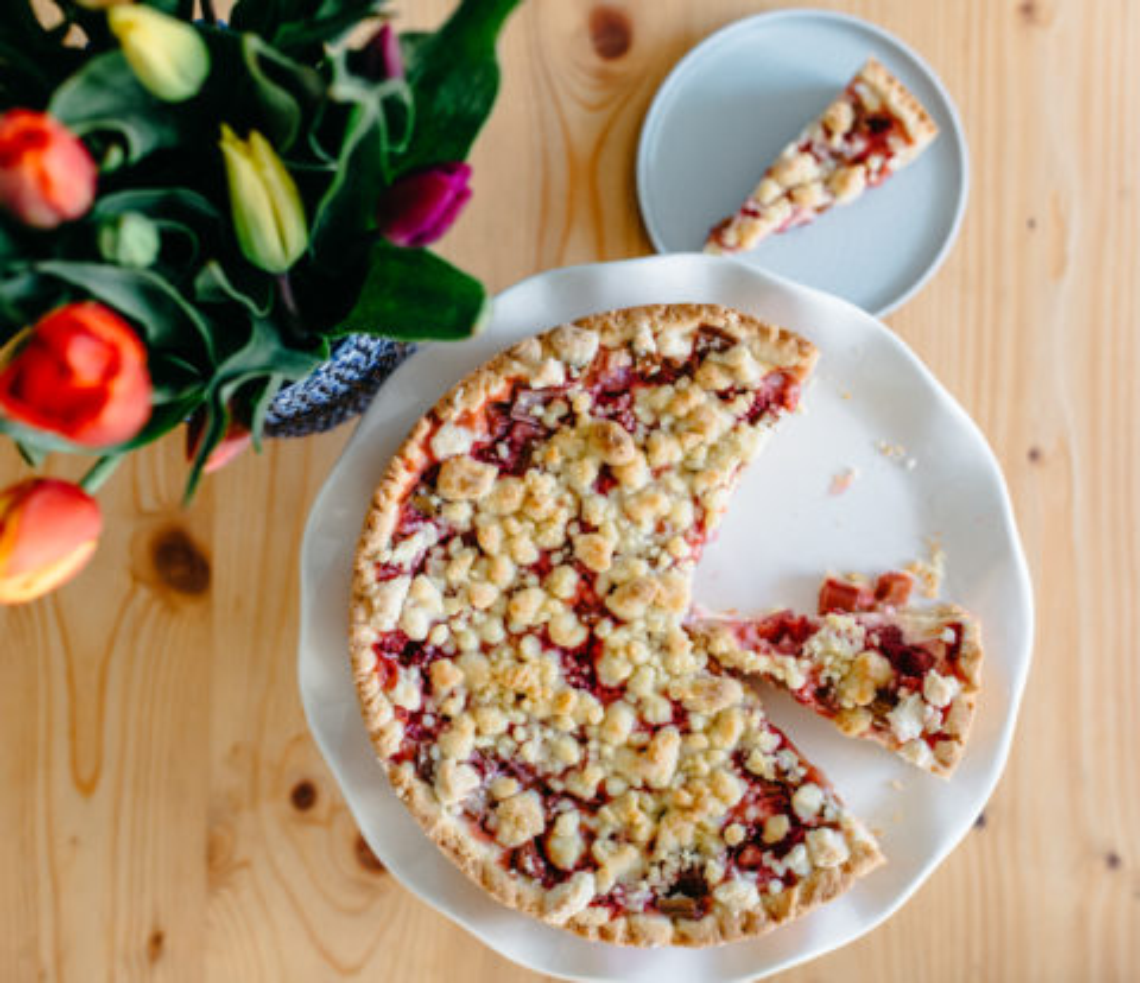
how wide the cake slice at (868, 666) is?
7.4 cm.

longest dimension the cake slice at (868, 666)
12.7 cm.

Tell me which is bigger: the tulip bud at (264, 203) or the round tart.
The round tart.

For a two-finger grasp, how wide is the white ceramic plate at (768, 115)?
15.4 cm.

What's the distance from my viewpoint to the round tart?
80.9 cm.

